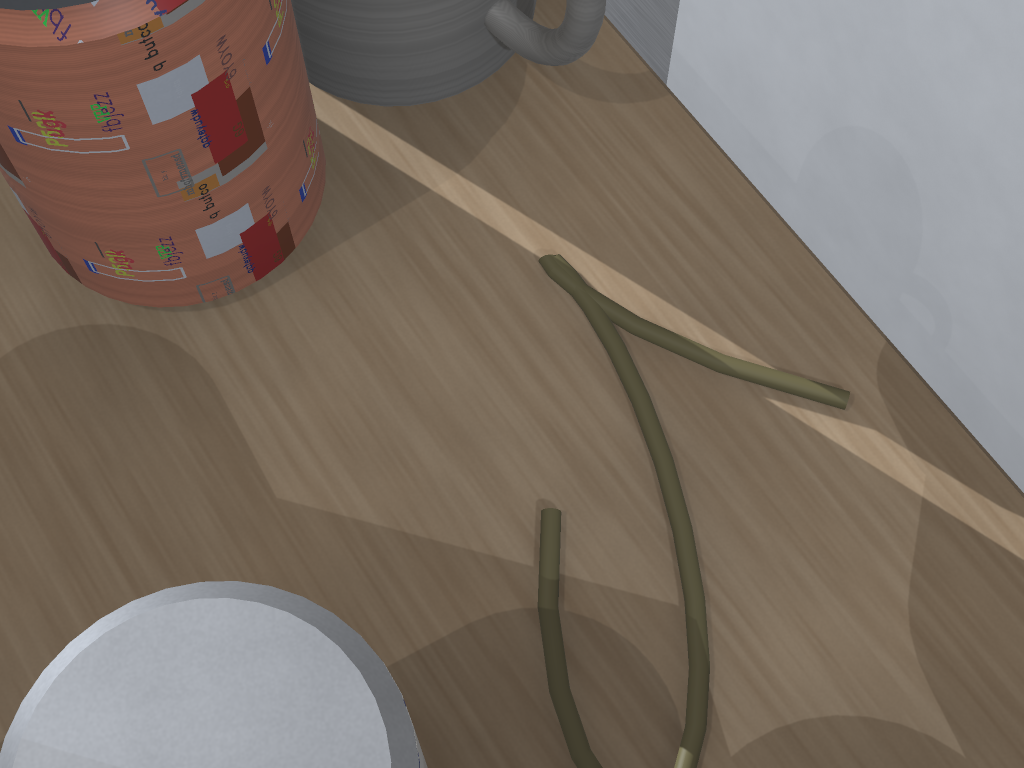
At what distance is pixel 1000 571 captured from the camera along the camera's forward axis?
35.3 cm

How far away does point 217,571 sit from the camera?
1.160 feet

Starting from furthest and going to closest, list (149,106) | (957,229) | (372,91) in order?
(957,229), (372,91), (149,106)

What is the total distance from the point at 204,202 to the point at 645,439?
126mm

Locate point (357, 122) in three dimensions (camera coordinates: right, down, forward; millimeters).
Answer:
(-45, -76, 410)

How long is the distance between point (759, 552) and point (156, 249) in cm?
16.9

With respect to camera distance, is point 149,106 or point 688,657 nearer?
point 149,106

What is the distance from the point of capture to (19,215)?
39.7 centimetres

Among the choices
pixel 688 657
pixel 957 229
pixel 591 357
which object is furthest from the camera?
pixel 957 229

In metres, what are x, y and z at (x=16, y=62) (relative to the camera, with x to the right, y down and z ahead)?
(-0.100, -0.065, 0.283)

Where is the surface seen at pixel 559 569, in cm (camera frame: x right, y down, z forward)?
(1.2, 4.6, 35.1)

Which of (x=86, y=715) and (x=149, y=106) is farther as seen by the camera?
(x=149, y=106)

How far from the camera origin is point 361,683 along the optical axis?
21.9 cm

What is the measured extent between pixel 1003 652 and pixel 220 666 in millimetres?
208

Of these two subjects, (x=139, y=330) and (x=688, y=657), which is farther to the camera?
(x=139, y=330)

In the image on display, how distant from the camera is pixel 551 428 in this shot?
369 millimetres

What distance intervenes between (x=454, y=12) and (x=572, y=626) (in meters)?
0.167

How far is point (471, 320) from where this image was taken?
1.256ft

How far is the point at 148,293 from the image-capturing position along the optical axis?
0.371 meters

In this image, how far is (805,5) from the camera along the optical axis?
88.5 centimetres

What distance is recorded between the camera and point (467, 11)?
384 mm

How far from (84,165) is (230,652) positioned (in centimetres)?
14.1

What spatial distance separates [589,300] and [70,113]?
0.145 meters
